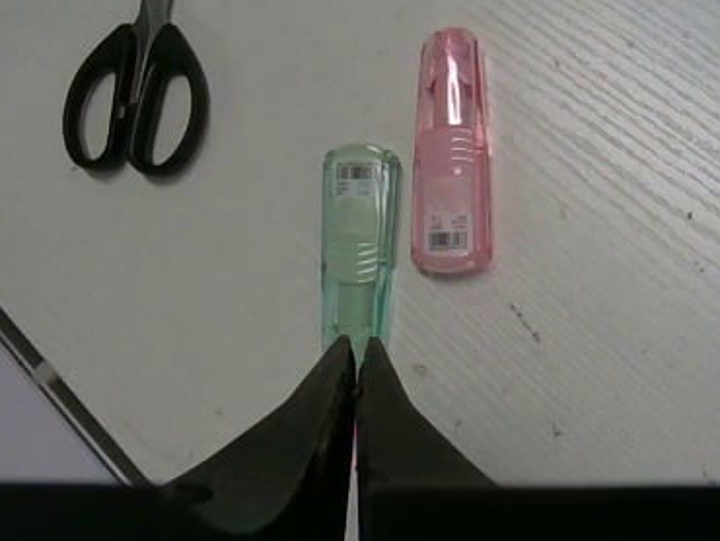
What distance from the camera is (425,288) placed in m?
0.266

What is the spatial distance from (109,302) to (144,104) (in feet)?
0.265

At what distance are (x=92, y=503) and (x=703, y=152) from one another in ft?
0.797

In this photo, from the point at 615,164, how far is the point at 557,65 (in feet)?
0.132

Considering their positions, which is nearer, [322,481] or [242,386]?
[322,481]

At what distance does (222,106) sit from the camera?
0.302m

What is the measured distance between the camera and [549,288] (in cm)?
25.2

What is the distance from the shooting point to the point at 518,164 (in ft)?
0.850

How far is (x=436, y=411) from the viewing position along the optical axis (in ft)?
0.859

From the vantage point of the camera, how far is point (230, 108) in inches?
11.82

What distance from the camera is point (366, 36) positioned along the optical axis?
11.14 inches

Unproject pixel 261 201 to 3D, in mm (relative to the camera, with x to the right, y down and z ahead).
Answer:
(-37, -26, 292)

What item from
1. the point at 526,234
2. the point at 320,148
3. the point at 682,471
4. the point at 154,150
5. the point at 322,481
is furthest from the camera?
the point at 154,150

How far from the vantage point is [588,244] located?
24.9 cm

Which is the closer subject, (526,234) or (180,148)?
(526,234)

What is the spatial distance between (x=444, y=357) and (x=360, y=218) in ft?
0.183

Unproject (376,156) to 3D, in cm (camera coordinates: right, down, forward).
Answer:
(0.6, -3.9, 26.5)

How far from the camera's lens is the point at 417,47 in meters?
0.276

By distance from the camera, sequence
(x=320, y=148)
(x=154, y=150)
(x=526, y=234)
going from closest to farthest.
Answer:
(x=526, y=234)
(x=320, y=148)
(x=154, y=150)

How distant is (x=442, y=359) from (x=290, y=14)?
0.144 m

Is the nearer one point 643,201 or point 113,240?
point 643,201

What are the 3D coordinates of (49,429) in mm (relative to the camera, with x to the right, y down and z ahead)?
(-126, 65, 314)
